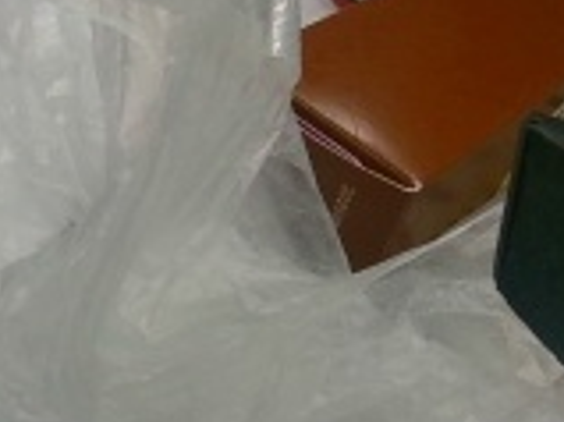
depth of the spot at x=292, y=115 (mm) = 155
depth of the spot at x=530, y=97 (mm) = 175
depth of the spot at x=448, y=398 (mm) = 140
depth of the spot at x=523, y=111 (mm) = 172
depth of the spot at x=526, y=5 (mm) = 201
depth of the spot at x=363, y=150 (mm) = 152
